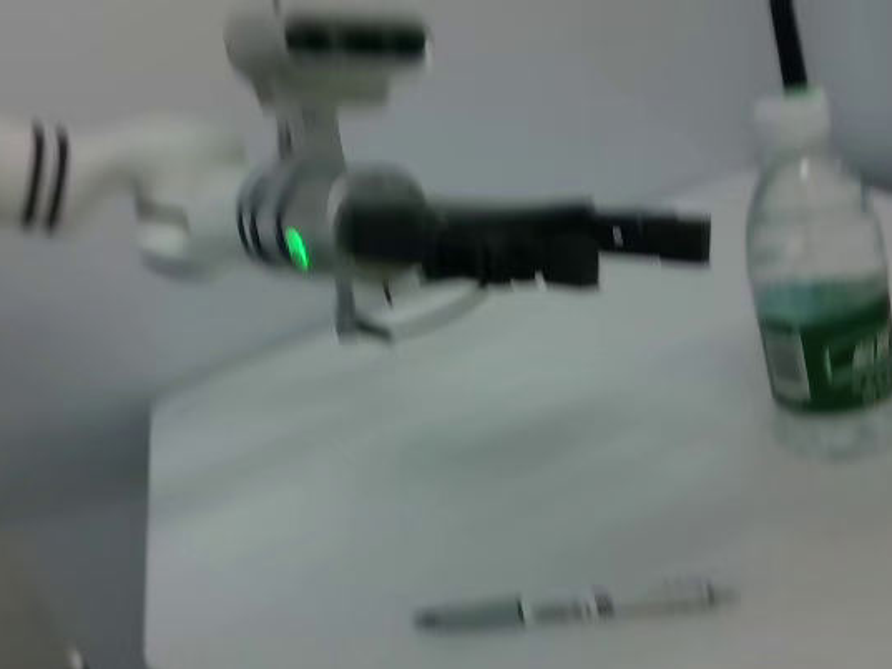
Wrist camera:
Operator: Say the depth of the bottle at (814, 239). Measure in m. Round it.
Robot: about 0.45m
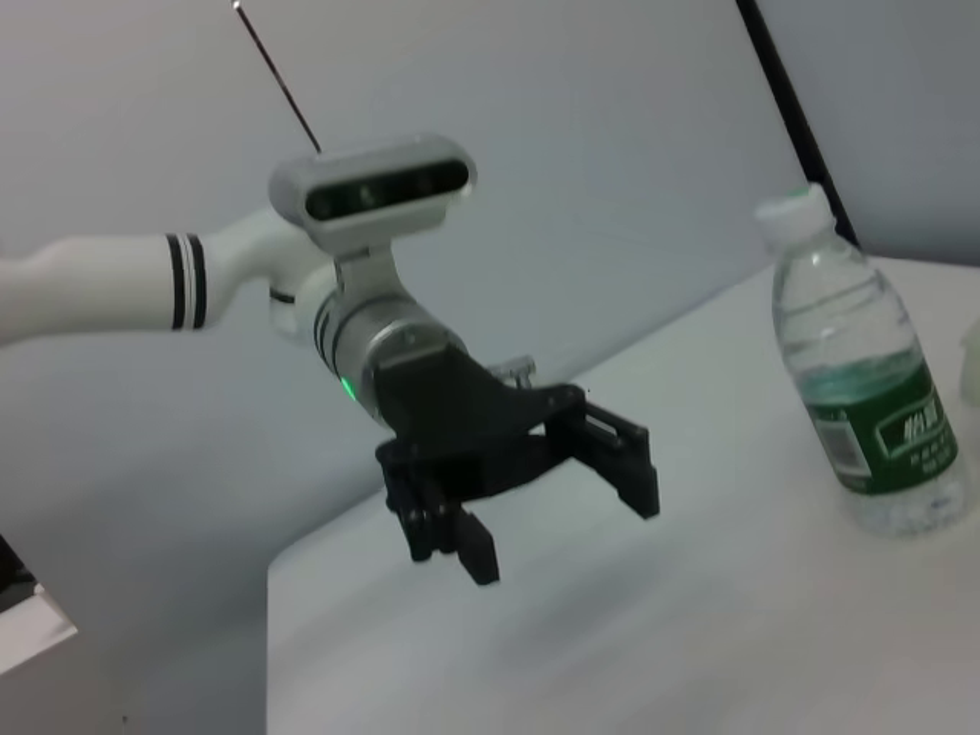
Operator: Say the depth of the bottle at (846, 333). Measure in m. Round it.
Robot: about 0.43m
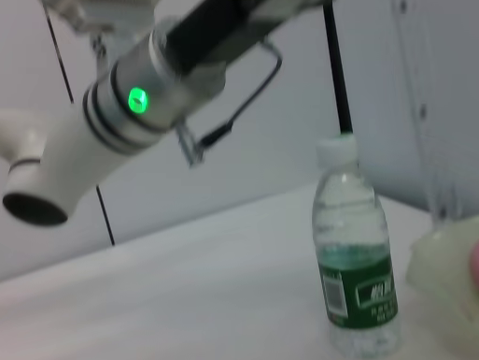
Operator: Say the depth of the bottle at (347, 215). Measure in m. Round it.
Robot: about 0.44m
